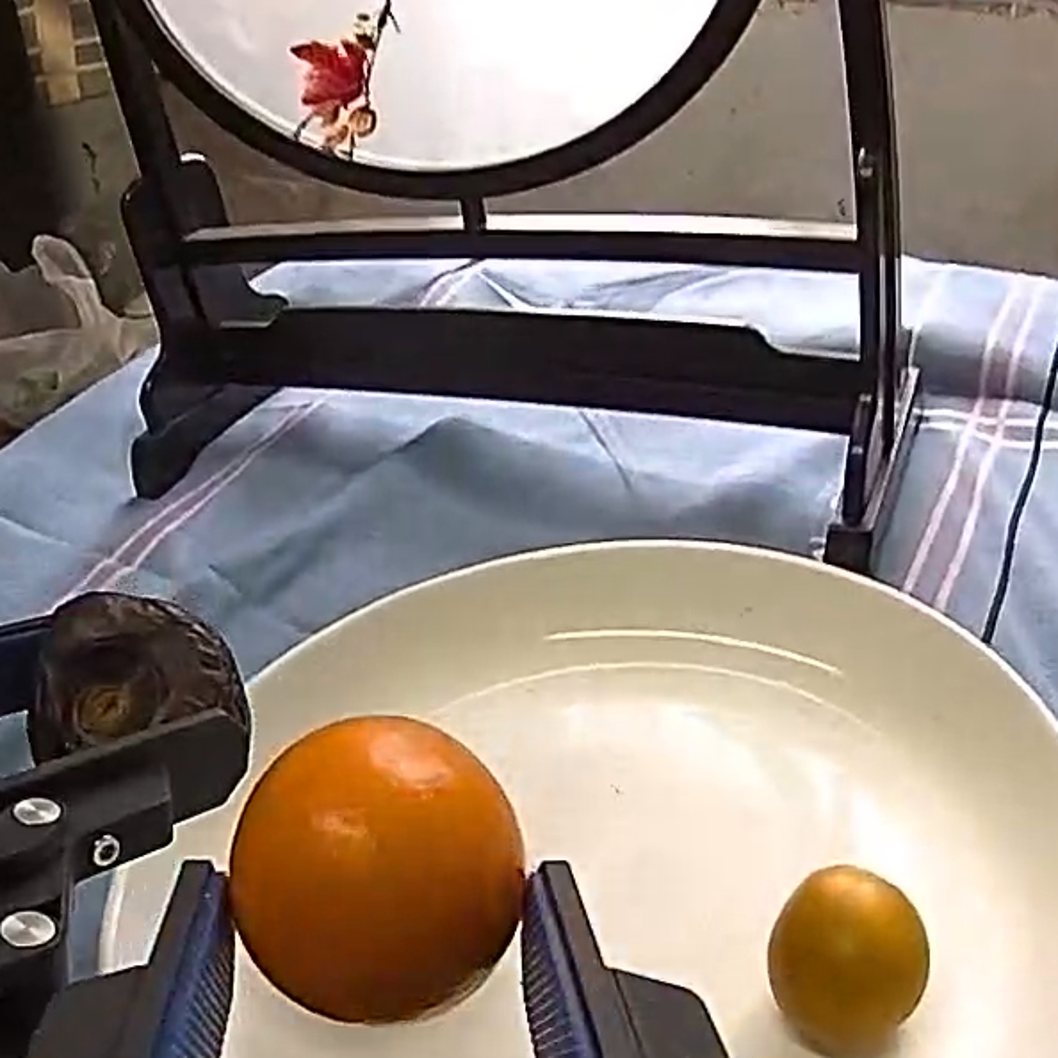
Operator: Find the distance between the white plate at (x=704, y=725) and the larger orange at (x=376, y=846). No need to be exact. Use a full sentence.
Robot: The real-world distance between the white plate at (x=704, y=725) and the larger orange at (x=376, y=846) is approximately 23 centimeters.
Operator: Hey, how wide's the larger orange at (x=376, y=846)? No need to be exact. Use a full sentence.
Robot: A grasp on the larger orange at (x=376, y=846) requires a jaw opening of about 3 centimeters.
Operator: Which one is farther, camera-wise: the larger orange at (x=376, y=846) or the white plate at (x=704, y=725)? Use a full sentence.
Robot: Checking the larger orange at (x=376, y=846) against the white plate at (x=704, y=725), the farther from the camera turns out to be the white plate.
